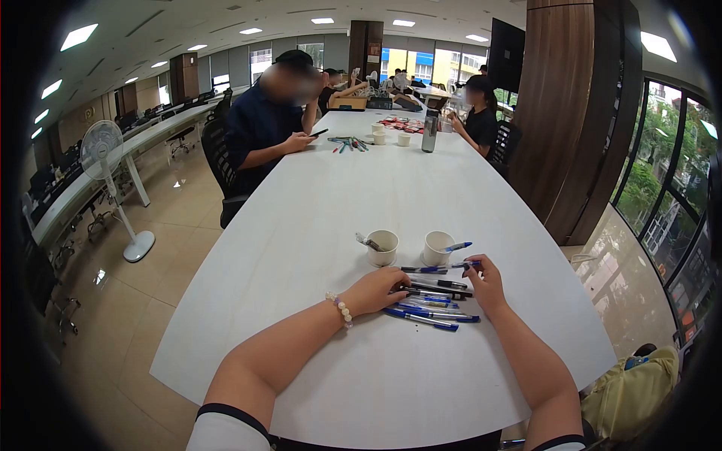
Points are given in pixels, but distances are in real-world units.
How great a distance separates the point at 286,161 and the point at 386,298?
0.74 m

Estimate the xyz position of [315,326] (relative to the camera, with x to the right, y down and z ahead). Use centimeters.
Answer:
(-8.5, 17.5, 30.7)

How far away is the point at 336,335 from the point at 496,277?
306mm

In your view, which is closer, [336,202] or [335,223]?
[335,223]

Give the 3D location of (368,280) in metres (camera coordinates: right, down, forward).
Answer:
(-0.006, 0.123, 0.390)

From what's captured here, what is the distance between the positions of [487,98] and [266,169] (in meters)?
1.45

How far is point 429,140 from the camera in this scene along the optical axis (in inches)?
40.13

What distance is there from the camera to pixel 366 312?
0.37 metres

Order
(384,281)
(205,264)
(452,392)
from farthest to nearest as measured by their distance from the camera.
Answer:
(205,264), (384,281), (452,392)

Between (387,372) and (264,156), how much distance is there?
3.104 feet

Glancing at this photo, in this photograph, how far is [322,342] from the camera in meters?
0.31

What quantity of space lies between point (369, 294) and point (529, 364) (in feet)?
1.00

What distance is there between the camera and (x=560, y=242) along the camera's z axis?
144.0 cm

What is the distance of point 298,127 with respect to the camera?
3.759 ft

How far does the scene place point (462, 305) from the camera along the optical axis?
40.0 cm

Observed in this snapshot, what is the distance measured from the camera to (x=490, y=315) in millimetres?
349

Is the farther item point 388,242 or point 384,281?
point 388,242

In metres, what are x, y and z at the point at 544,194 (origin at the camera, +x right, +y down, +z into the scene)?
(1.220, -0.107, 1.309)

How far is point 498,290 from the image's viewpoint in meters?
0.36

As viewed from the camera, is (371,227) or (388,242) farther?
(371,227)

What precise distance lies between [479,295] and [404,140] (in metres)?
0.90

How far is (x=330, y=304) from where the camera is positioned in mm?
342

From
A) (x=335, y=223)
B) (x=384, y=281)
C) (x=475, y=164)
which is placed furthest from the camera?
(x=475, y=164)
